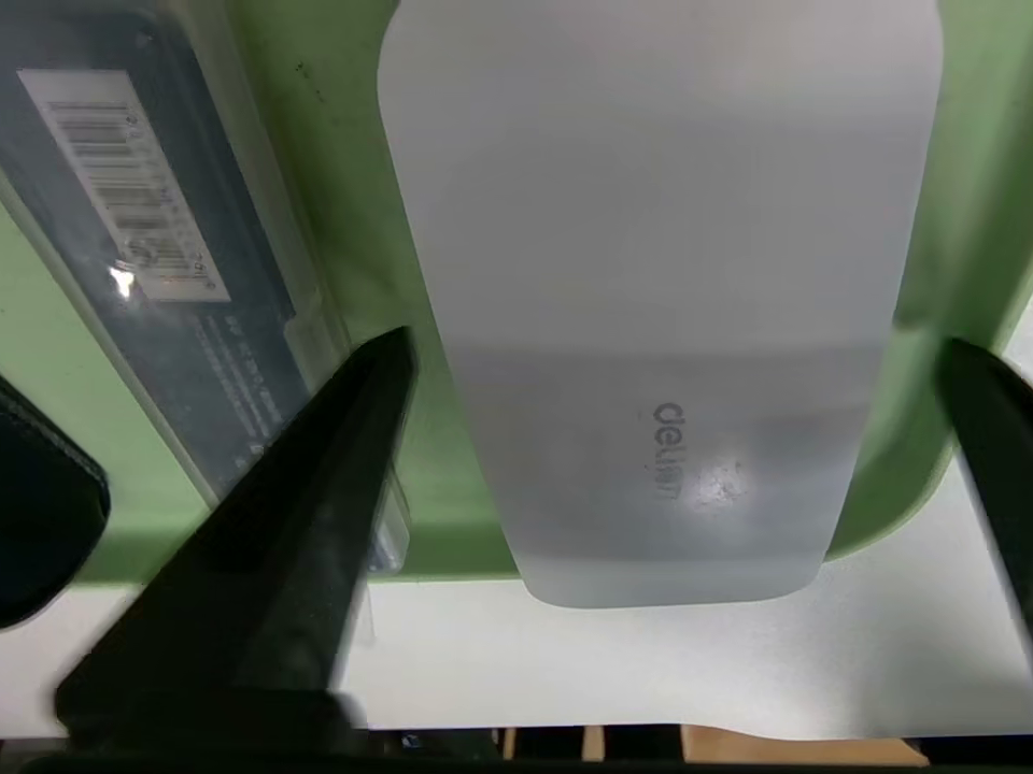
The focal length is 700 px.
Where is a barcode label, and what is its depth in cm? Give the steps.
Pixel: (88, 105)
Endpoints: (72, 71), (177, 300)
Apparent size = √((177 − 72)² + (300 − 71)²) = 252 px
Real size ≈ 3.3 cm
Distance = focal length × real size ÷ apparent size = 700 × 3.3 ÷ 252 = 9.2 cm
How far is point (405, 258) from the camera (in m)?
0.12
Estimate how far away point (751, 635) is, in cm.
22.6
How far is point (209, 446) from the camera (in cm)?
13.1
